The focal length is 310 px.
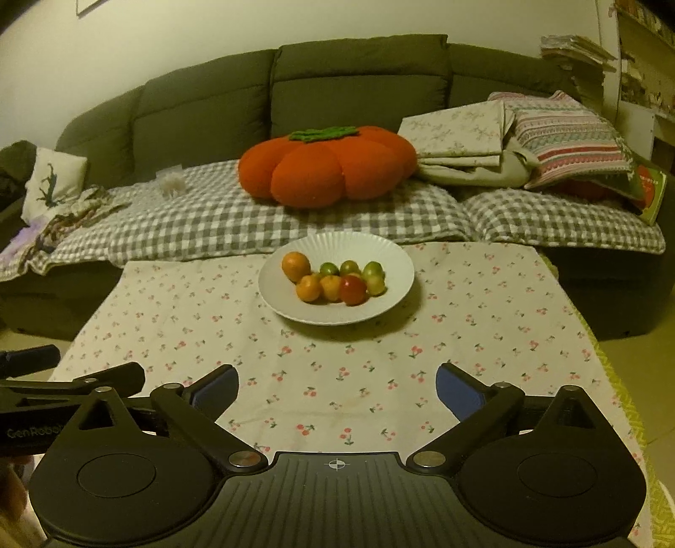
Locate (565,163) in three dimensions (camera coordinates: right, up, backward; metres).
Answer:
(0.494, 0.279, -0.511)

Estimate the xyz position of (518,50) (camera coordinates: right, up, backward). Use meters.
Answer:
(0.743, 0.998, -0.847)

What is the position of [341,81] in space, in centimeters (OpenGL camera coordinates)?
(1.0, 68.2, -85.7)

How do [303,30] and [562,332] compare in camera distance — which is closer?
[562,332]

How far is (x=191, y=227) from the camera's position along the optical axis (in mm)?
562

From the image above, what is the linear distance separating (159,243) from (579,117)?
1026mm

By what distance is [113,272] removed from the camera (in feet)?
1.95

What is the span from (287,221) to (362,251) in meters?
0.16

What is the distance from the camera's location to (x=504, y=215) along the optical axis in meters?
0.53

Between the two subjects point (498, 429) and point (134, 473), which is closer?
point (134, 473)

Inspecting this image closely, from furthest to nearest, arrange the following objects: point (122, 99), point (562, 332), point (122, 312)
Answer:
point (122, 99), point (122, 312), point (562, 332)

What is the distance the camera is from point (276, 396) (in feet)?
1.05

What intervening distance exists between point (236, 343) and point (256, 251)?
0.21 meters

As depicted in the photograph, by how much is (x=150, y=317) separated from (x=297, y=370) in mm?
276

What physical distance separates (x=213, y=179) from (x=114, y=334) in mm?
538

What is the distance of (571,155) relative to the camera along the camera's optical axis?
1.656 feet

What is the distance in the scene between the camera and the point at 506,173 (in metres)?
0.58

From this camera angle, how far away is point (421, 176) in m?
0.68

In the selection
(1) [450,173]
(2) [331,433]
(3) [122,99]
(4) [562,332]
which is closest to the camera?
(2) [331,433]

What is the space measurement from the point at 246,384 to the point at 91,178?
1.26m

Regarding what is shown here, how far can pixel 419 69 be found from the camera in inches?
31.55

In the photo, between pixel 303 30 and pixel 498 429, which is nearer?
pixel 498 429

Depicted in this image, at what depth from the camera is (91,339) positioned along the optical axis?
15.86 inches
